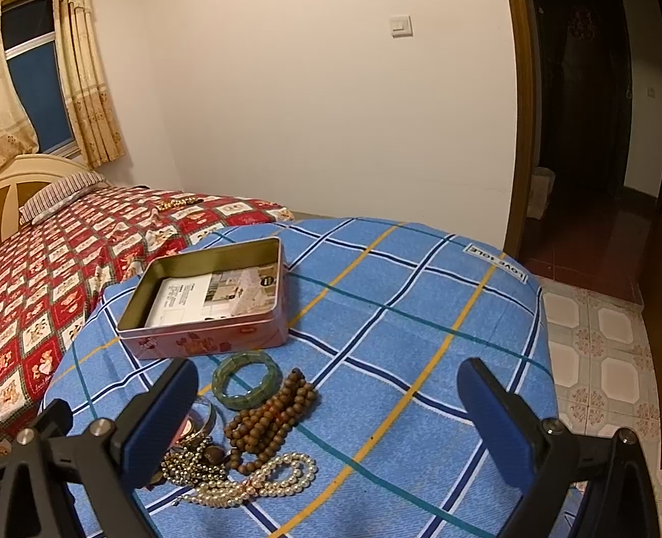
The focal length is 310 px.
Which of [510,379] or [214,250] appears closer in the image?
[510,379]

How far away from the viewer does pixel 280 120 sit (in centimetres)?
148.5

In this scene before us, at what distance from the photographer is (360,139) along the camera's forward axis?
131.5 centimetres

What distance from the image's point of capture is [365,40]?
1.02 metres

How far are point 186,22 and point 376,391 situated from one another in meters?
2.26

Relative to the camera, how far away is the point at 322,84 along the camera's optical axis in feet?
4.08

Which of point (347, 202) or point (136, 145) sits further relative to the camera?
point (136, 145)

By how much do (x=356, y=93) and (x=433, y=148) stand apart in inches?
16.09

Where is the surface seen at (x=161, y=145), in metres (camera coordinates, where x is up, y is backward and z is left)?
(1.007, -2.105, 1.363)

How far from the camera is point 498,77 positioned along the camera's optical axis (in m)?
0.84

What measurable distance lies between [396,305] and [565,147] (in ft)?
8.02

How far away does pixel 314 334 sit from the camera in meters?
0.31

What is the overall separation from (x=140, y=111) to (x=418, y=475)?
8.726ft

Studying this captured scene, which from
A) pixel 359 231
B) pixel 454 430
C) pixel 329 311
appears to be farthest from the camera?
pixel 359 231

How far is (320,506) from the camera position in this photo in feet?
0.56

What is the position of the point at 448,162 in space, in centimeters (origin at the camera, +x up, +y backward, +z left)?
(43.3, -115.5, -48.2)

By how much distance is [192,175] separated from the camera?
220.5 centimetres

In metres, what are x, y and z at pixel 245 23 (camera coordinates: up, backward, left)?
(1.304, -1.220, 0.444)

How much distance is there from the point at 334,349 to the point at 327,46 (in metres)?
1.34

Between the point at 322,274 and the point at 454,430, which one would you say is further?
the point at 322,274

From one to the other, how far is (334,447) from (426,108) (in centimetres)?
121.6

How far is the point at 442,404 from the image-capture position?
0.22 m

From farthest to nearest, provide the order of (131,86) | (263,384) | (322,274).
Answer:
(131,86) > (322,274) > (263,384)
